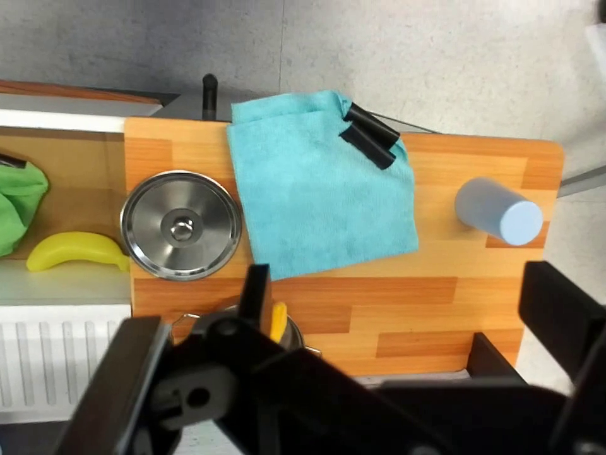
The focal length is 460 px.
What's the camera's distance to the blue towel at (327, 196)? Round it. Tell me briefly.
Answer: 42 centimeters from the camera.
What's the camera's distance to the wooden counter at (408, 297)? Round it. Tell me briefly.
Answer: 48 centimeters from the camera.
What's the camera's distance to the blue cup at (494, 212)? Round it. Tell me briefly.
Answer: 40 centimeters from the camera.
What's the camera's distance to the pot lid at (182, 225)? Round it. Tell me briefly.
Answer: 41 centimeters from the camera.
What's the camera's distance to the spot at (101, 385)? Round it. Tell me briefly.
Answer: 9 centimeters from the camera.
